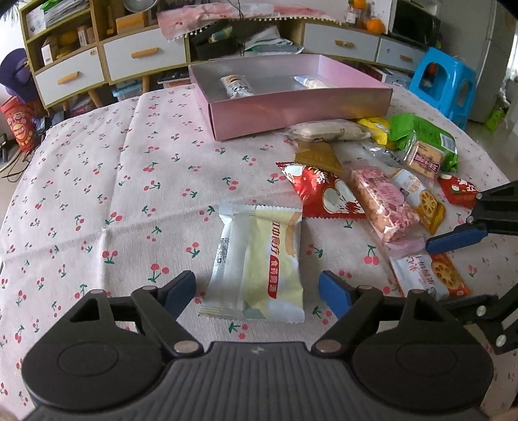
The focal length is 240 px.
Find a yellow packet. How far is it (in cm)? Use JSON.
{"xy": [313, 154], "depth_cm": 18.7}
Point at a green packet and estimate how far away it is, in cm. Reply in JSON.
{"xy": [405, 124], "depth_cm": 24.4}
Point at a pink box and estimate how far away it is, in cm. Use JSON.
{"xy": [281, 103], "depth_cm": 23.3}
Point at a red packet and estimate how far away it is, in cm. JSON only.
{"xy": [326, 196], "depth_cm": 17.2}
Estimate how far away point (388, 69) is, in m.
1.105
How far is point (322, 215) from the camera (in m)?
0.168
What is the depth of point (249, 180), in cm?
21.5
